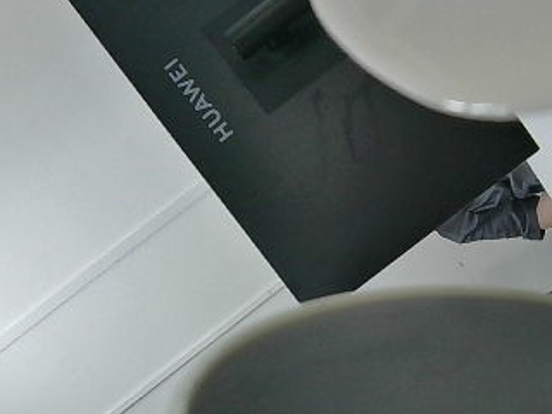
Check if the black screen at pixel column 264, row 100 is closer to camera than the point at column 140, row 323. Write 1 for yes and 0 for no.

1

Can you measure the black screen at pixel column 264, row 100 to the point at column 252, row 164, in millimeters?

They're about 71 mm apart.

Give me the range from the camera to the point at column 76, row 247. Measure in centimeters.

It's about 273.4 cm away.

